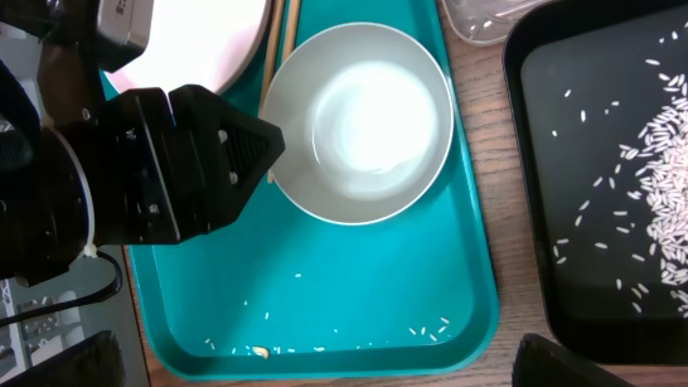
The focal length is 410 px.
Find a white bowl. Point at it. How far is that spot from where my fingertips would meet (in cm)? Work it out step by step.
Where the fingertips would meet: pixel (315, 355), depth: about 9.5 cm
White bowl: pixel (358, 105), depth: about 28.4 cm
Ahead = object depth - fingertip depth = 28.4 - 9.5 = 18.9 cm
Right of the fingertips: about 2.9 cm
Down from the fingertips: about -10.4 cm
Distance = sqrt(ahead^2 + right^2 + down^2) = sqrt(18.9^2 + 2.9^2 + (-10.4)^2) = 21.8 cm
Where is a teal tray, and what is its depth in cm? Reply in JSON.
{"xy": [292, 283], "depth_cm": 32.0}
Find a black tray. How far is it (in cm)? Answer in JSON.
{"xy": [581, 43], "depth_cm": 23.1}
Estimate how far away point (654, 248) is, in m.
0.224
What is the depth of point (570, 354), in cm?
7.9
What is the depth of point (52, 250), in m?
0.160
